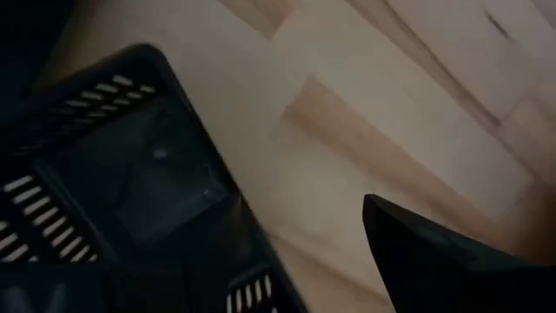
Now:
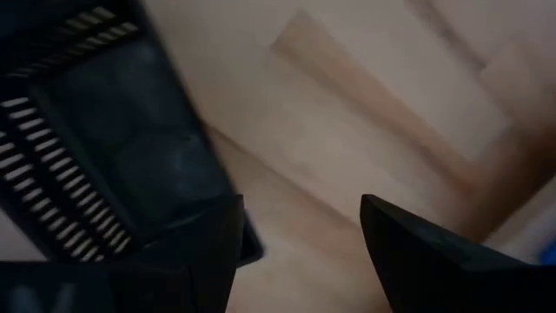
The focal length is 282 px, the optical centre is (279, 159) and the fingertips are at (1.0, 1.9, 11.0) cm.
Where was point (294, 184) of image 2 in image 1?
[311, 256]
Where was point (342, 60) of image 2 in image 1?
[355, 124]
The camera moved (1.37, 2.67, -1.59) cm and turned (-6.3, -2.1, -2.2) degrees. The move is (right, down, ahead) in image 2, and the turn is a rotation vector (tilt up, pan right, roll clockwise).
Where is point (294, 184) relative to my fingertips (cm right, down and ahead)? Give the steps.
In image 1: (311, 256)
Lens distortion: small
Without the rotation = (311, 256) rotated by (6.3, 2.1, 2.2) degrees = (317, 224)
Shift in y = 224 - 184 = 40 px
Pixels from centre = 224 - 159 = 65 px
Depth = (focal length × move down - pixels from centre × move ahead) / shift = (282 × 2.67 - 65 × (-1.59)) / 40 = (752.94 - (-103.35)) / 40 = 856.29 / 40 = 21.4 cm
Right of the camera = (x - centre x) × depth / focal length = (294 - 279) × 21.4 / 282 = 1.1 cm
Down from the camera = (y - centre y) × depth / focal length = (184 - 159) × 21.4 / 282 = 1.9 cm
Offset = (right, down, depth) - fingertips = (1.1, 1.9, 21.4) - (1.0, 1.9, 11.0) = (0.1, 0.0, 10.4) cm
Between the fingers? no
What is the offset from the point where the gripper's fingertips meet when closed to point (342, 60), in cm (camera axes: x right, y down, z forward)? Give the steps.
In image 1: (355, 124)
Lens distortion: small
Without the rotation = (355, 124) rotated by (6.3, 2.1, 2.2) degrees = (370, 95)
Shift in y = 95 - 60 = 35 px
Pixels from centre = 95 - 159 = -64 px
Depth = (focal length × move down - pixels from centre × move ahead) / shift = (282 × 2.67 - (-64) × (-1.59)) / 35 = (752.94 - 101.76) / 35 = 651.18 / 35 = 18.6 cm
Right of the camera = (x - centre x) × depth / focal length = (342 - 279) × 18.6 / 282 = 4.2 cm
Down from the camera = (y - centre y) × depth / focal length = (60 - 159) × 18.6 / 282 = -6.5 cm
Offset = (right, down, depth) - fingertips = (4.2, -6.5, 18.6) - (1.0, 1.9, 11.0) = (3.2, -8.4, 7.6) cm
Between the fingers? no
